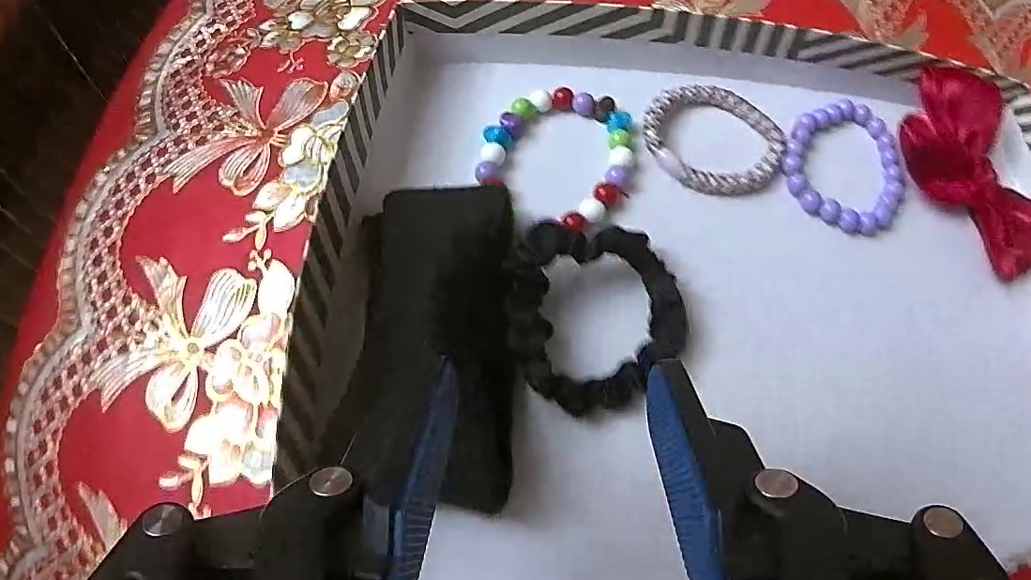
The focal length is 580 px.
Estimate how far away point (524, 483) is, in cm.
17.2
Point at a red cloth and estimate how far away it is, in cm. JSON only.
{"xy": [944, 139], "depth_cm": 21.7}
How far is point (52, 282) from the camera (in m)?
0.20
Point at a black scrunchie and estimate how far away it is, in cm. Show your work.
Position in the image: (548, 240)
Edge pixels: (590, 412), (603, 229)
Apparent size = √((603 - 590)² + (412 - 229)²) = 183 px
Physical size ≈ 6.1 cm
Distance from the camera = focal length × physical size / apparent size = 580 × 6.1 / 183 = 19.3 cm
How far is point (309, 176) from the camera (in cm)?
22.9
